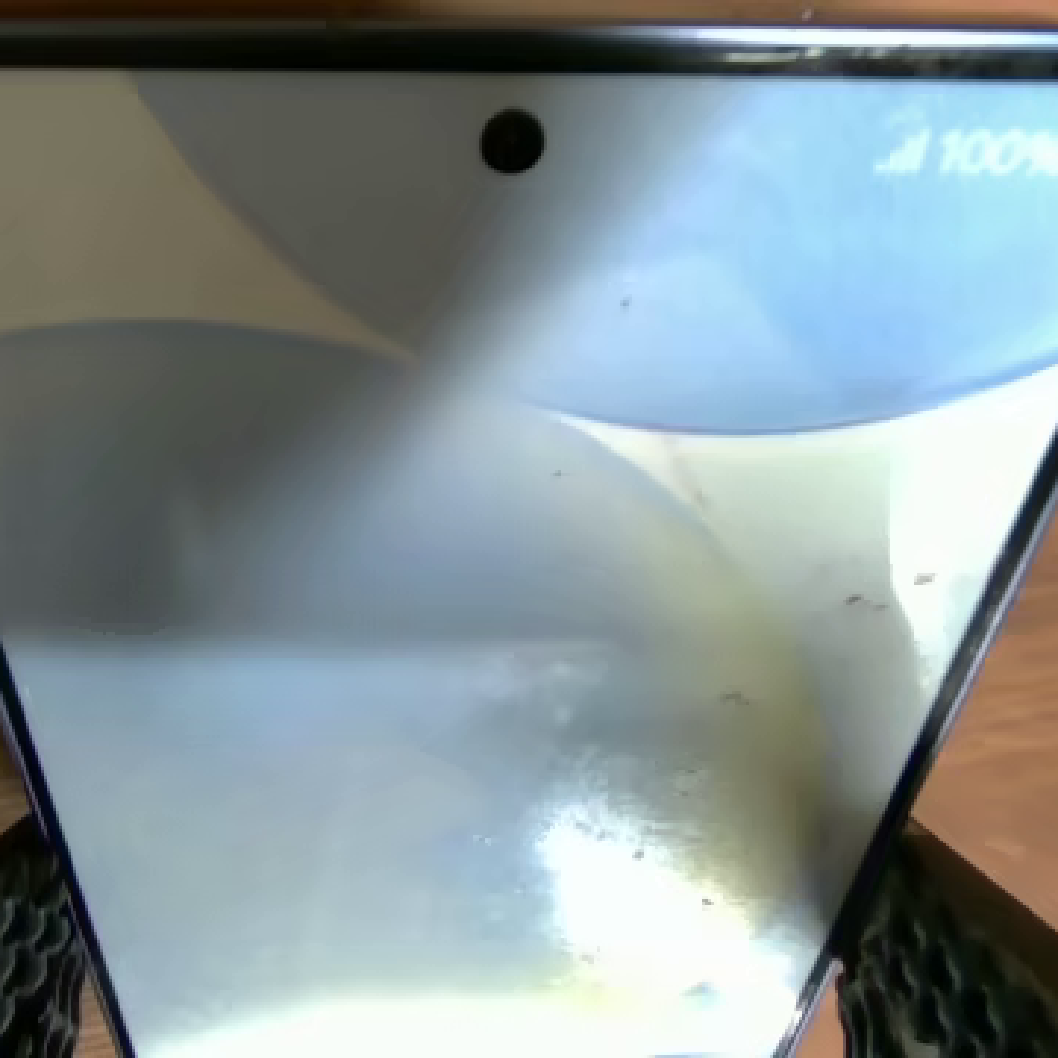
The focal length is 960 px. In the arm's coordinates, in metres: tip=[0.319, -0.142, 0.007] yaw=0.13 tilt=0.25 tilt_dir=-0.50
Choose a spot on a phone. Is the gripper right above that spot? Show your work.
Phone: at (501, 377)
Where the gripper would land: (413, 868)
Gap right in the picture ≈ 0.005 m
Gap up in the picture ≈ 0.054 m
Picture right, in the arm's axes = (cos(yaw), sin(yaw)) = (cos(0.13), sin(0.13)) = (0.992, 0.130)
Picture up, in the arm's axes = (-sin(yaw), cos(yaw)) = (-0.130, 0.992)
Move = gap right · picture right + gap up · picture up = 0.005 · (0.992, 0.130) + 0.054 · (-0.130, 0.992) = (-0.002, 0.054) m
Target = tip + move = (0.319, -0.142) + (-0.002, 0.054) = (0.317, -0.088) m
Length of the move = √((-0.002)² + 0.054²) = 0.054 m
Lined up (within 0.02 m)? 0.054 ≥ 0.02, so no
